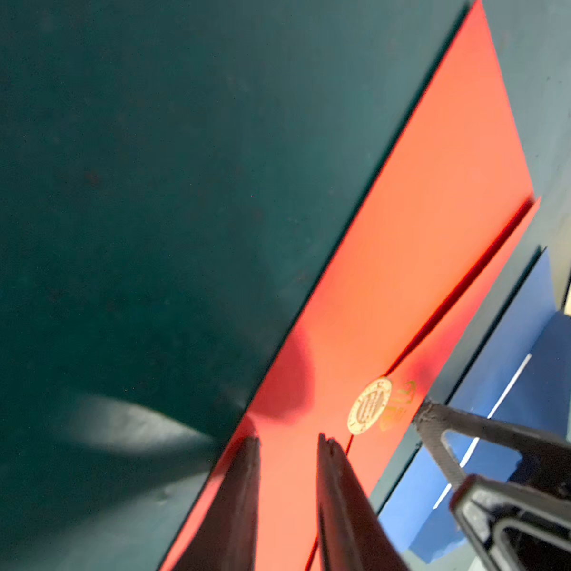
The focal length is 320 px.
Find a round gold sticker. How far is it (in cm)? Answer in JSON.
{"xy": [368, 407], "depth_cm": 12.8}
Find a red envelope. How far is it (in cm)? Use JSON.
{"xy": [447, 211], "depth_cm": 11.1}
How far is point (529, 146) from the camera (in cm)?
13.2
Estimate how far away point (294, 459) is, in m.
0.110
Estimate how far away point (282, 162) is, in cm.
6.8
